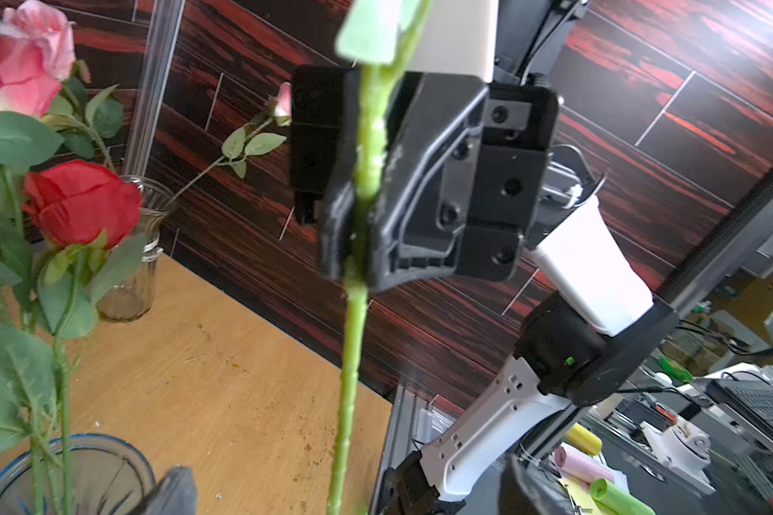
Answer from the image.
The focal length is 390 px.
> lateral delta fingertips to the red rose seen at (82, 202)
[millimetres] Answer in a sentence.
I need to move sideways to line up with the red rose seen at (82, 202), and the move is 168 mm left.
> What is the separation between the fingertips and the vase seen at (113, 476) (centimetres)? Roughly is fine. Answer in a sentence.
From the end effector fingertips to the vase seen at (113, 476) it is 28 cm.
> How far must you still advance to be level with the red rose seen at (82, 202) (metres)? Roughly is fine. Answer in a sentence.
The forward distance from the fingertips along the tool axis to the red rose seen at (82, 202) is 0.18 m.
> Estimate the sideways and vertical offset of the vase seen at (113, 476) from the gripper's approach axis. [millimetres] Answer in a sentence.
The in-plane displacement from the gripper axis to the vase seen at (113, 476) amounts to 171 mm left and 181 mm down.
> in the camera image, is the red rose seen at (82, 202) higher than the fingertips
Yes.
